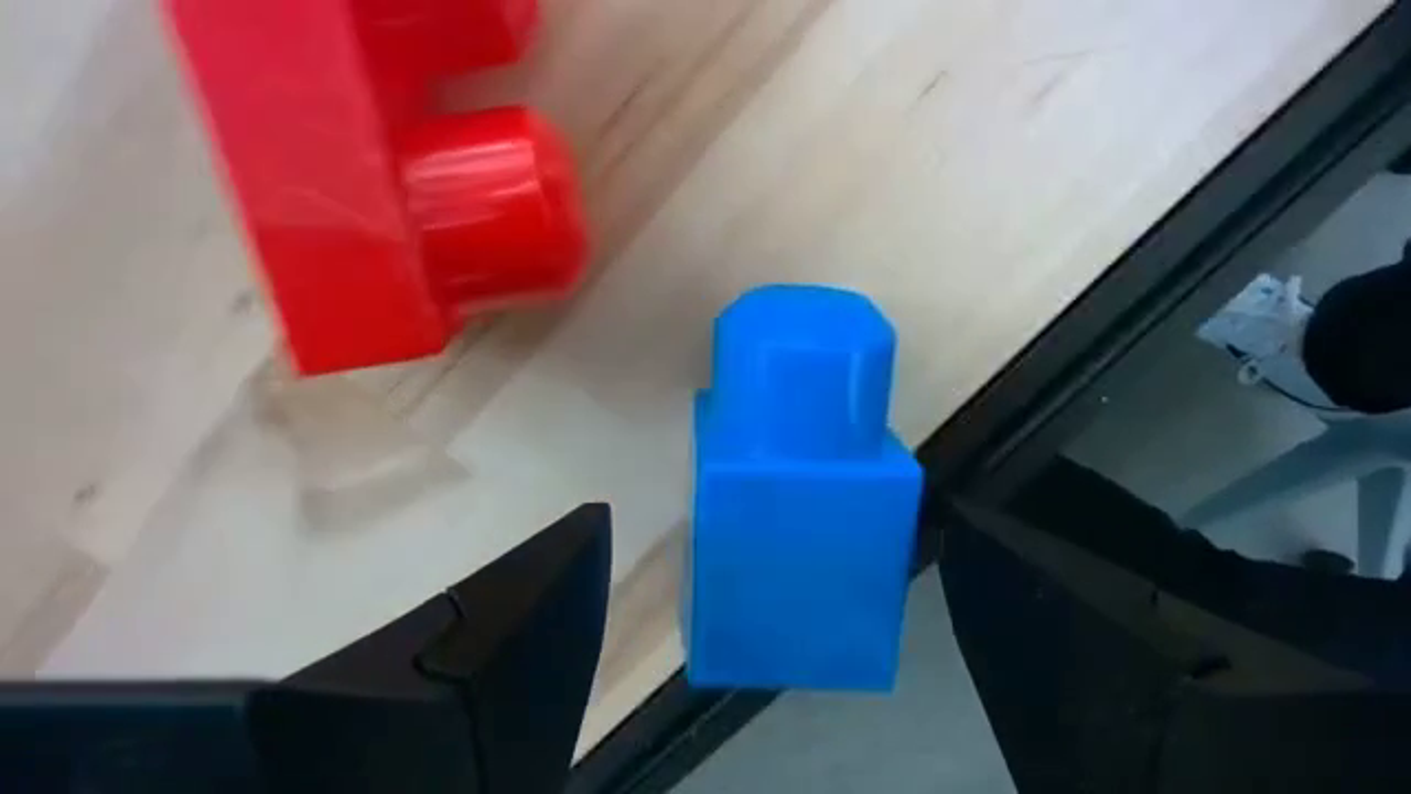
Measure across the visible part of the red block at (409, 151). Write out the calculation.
Actual size ≈ 3.7 cm
Endpoints: (234, 193), (543, 119)
Size in pixels = sqrt((543 - 234)^2 + (193 - 119)^2) = 318 px
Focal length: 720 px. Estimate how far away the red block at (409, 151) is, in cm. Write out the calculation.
Distance from the camera = focal length * actual size / size in pixels = 720 * 3.7 / 318 = 8.4 cm
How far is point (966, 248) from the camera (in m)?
0.119
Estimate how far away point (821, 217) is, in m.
0.117
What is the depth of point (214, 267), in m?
0.116
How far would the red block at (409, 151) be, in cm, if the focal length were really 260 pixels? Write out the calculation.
Distance from the camera = focal length * actual size / size in pixels = 260 * 3.7 / 318 = 3.0 cm
